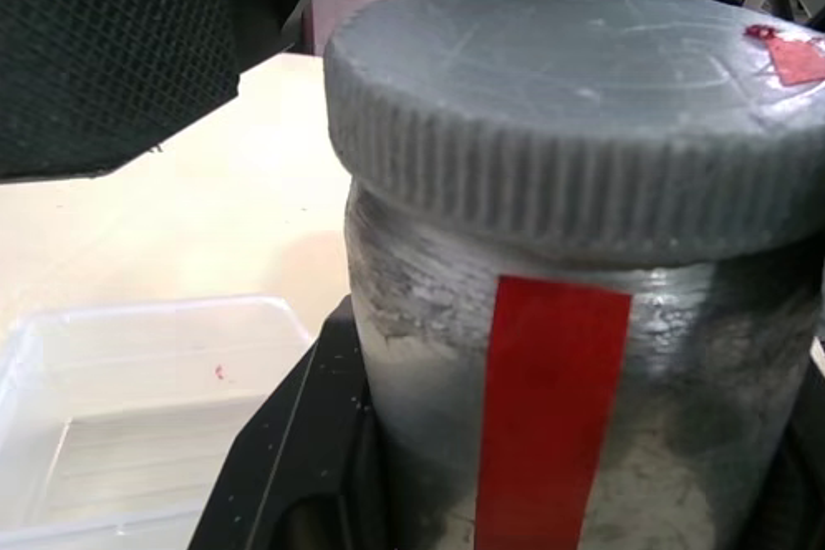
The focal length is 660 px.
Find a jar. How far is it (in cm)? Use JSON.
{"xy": [587, 472], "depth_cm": 5.7}
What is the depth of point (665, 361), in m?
0.054
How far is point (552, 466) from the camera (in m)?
0.057
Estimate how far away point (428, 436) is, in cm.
6.0
